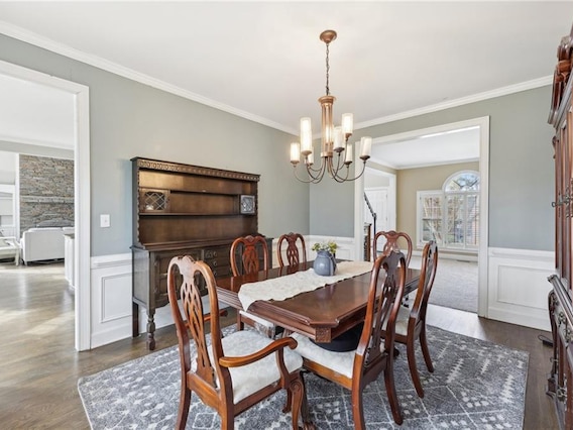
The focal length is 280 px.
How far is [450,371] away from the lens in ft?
7.37

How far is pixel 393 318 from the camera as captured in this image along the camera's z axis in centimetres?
161

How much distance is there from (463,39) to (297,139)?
9.38 feet

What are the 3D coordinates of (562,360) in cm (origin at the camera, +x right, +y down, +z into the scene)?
(160, 85, 170)

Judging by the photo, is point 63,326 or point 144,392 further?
point 63,326

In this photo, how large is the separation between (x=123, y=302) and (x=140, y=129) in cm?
179

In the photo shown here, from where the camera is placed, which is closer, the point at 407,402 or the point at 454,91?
the point at 407,402

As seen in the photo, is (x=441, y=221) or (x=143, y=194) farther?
(x=441, y=221)

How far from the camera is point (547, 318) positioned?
311 cm

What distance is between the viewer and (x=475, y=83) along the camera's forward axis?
10.3 feet

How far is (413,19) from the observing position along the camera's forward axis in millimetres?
2073

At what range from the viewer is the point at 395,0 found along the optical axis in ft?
6.19

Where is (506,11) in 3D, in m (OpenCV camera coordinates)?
(1.54, -1.43, 2.04)

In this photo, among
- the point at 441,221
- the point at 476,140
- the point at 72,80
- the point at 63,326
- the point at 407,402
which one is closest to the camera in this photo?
the point at 407,402

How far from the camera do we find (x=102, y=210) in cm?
261

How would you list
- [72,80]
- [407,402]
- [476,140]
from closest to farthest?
1. [407,402]
2. [72,80]
3. [476,140]

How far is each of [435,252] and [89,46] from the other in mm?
3274

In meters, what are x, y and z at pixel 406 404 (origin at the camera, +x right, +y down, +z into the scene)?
(0.77, 1.23, 1.85)

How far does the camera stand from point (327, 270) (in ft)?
7.32

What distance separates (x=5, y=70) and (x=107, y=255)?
1.69 meters

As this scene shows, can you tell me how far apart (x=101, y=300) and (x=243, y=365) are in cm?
209

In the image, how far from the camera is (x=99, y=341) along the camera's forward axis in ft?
8.40

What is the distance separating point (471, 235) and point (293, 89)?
692 cm
